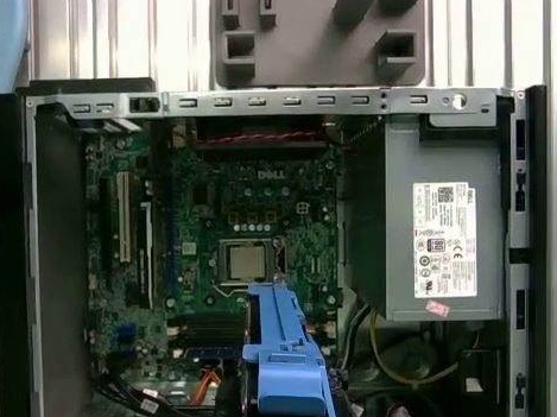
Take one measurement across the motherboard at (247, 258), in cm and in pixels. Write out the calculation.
Real size ≈ 24.3 cm
Edges: (89, 258), (339, 258)
Size in pixels = 339 − 89 = 250 px
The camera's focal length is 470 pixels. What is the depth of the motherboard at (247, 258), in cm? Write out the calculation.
Depth = focal length × real size ÷ size in pixels = 470 × 24.3 ÷ 250 = 45.7 cm
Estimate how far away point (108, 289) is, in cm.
45.6
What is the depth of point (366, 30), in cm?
46.2
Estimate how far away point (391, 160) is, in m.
0.315
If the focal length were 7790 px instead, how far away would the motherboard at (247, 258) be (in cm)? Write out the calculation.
Depth = focal length × real size ÷ size in pixels = 7790 × 24.3 ÷ 250 = 757.2 cm
